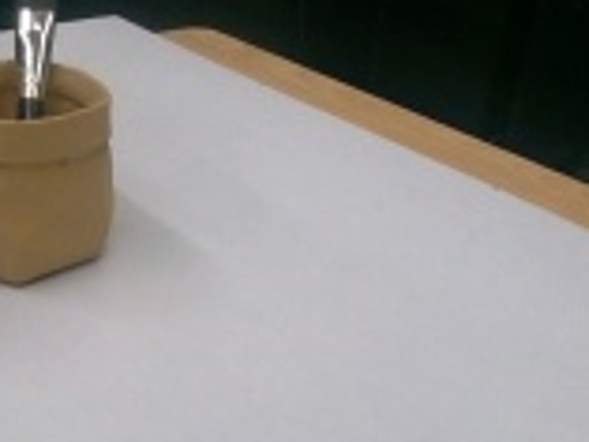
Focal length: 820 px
> Is the distance from the camera to the spot at pixel (437,80) greater than the distance to the black-handled makeup brush at (31,31)? Return JSON.
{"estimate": true}
> Is the distance from the camera to the spot at pixel (9,252) greater than the distance to the spot at pixel (163,155)? Return JSON.
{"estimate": false}
> Is the distance from the camera to the spot at pixel (223,417) greater than the distance to the spot at pixel (163,144)? Return JSON.
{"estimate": false}
> Is the distance from the camera to the spot at pixel (482,301) greater than the distance to the spot at pixel (354,43)? Return JSON.
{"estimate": false}
> Judging from the image, how far is the spot at pixel (163,155) from the black-handled makeup brush at (31,31), in inches? Round it. Return JSON.
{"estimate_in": 5}
> Please estimate how far the spot at pixel (9,252) lies from the spot at pixel (163,144). (Unit: inches) Round it. Return JSON.
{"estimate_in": 7}
